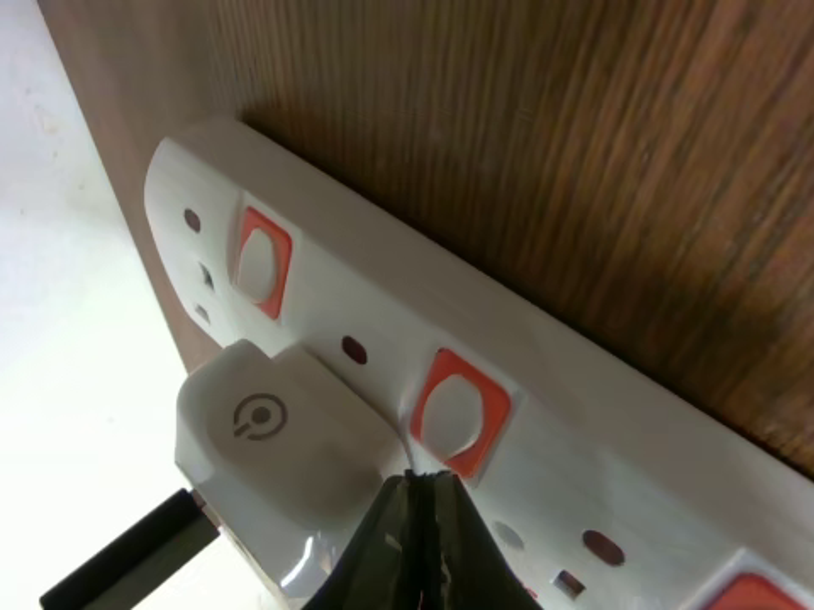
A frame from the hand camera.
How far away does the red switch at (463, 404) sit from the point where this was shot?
9.5 cm

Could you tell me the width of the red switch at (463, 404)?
1.6 cm

